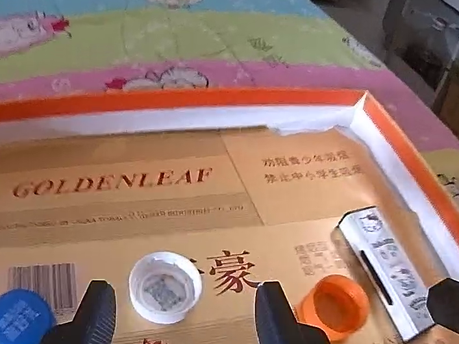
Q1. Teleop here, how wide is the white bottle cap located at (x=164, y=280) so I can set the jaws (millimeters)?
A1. 31

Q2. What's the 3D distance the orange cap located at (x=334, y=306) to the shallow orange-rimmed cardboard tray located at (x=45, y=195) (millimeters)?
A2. 160

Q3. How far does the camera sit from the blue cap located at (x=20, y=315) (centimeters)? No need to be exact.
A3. 14

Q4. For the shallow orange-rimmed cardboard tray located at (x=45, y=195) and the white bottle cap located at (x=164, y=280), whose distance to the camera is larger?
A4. shallow orange-rimmed cardboard tray

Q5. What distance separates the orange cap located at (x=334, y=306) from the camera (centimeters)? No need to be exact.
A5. 17

